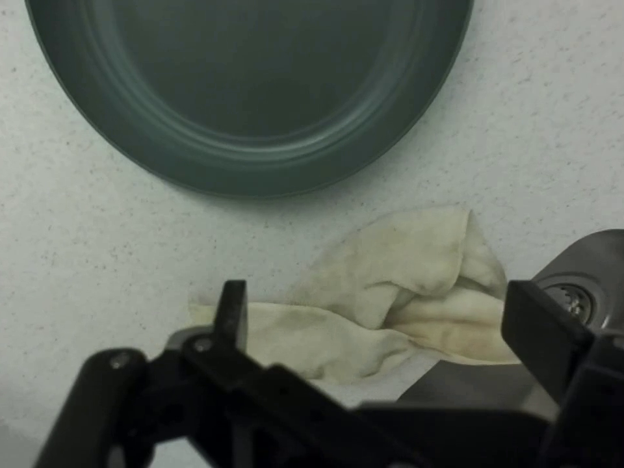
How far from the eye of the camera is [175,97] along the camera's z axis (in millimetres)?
310

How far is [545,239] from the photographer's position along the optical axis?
371 mm

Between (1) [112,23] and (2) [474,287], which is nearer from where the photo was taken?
(1) [112,23]

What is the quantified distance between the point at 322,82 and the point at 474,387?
29.5 centimetres

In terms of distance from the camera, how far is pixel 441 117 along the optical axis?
1.085 feet

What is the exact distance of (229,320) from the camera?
5.02 inches

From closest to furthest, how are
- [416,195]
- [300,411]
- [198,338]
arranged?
[300,411], [198,338], [416,195]

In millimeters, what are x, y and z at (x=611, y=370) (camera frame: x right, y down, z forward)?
(61, 28, 102)

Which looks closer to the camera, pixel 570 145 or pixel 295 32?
pixel 295 32

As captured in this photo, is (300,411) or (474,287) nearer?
(300,411)

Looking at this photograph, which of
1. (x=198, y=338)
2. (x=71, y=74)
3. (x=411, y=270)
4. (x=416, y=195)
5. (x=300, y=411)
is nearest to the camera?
(x=300, y=411)

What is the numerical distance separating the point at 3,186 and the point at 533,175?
0.382 meters

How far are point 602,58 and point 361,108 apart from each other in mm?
157

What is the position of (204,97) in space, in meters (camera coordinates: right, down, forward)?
(-0.071, -0.090, 0.311)

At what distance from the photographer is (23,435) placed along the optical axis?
1.401 feet

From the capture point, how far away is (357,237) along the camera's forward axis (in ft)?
1.161

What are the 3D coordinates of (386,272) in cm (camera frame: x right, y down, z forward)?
(5.1, 2.6, 33.2)

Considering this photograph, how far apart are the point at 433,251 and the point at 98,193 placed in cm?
24.3

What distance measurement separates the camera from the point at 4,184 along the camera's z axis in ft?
1.097

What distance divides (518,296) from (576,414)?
0.069m

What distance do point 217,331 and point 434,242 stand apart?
24.1 cm

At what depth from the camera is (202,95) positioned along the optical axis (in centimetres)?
31.1

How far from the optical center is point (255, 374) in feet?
0.319
